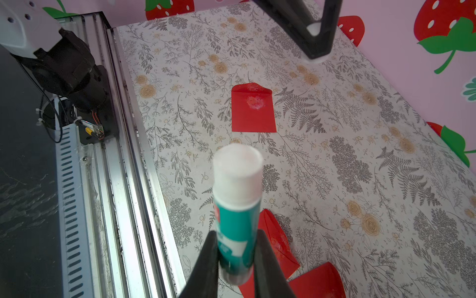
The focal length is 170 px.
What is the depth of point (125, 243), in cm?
27.8
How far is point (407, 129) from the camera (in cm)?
43.8
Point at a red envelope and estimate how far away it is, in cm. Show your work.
Pixel: (252, 98)
Endpoints: (253, 82), (254, 131)
Span in the image = sqrt((254 - 253)^2 + (131 - 82)^2) = 49 px
True span: about 11.3 cm
Depth = focal length * true span / span in the image = 170 * 11.3 / 49 = 39.2 cm
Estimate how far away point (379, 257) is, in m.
0.311
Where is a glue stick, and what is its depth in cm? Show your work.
Pixel: (238, 255)
Endpoints: (214, 213), (258, 215)
Span in the image = sqrt((258 - 214)^2 + (215 - 213)^2) = 44 px
True span: about 1.8 cm
Depth = focal length * true span / span in the image = 170 * 1.8 / 44 = 7.0 cm
